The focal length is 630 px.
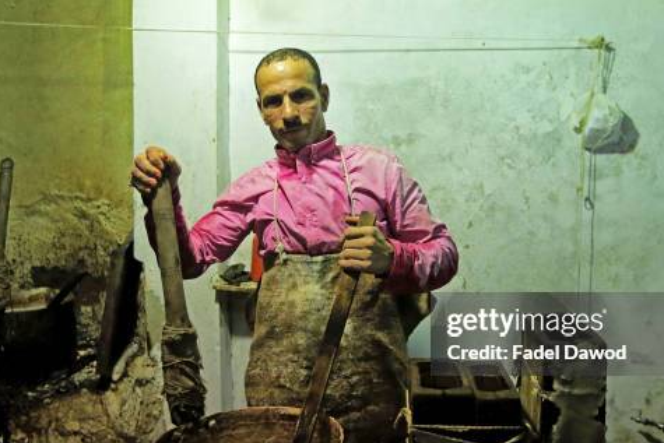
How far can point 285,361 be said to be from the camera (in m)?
1.34

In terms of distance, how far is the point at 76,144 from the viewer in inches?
59.6

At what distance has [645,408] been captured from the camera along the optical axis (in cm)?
152

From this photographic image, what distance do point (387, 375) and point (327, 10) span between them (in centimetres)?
81

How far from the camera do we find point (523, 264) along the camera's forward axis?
146 centimetres

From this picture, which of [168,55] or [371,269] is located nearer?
[371,269]

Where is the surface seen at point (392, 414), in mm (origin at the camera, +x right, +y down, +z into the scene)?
(128, 409, 1329)

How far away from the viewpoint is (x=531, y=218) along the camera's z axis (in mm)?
1449

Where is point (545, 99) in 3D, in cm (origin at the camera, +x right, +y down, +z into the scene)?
(48, -27, 141)

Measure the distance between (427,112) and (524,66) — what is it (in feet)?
0.78

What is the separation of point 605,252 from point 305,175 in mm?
726

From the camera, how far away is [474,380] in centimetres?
120

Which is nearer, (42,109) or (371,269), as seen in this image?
(371,269)

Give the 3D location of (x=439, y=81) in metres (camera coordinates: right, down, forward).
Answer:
(0.24, -0.32, 1.43)

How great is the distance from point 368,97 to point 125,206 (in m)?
0.64

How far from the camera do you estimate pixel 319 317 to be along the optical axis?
1.29m

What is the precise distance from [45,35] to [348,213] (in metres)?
0.81

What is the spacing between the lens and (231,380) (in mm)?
1579

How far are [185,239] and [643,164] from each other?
3.43ft

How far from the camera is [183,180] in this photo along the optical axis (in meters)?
1.46
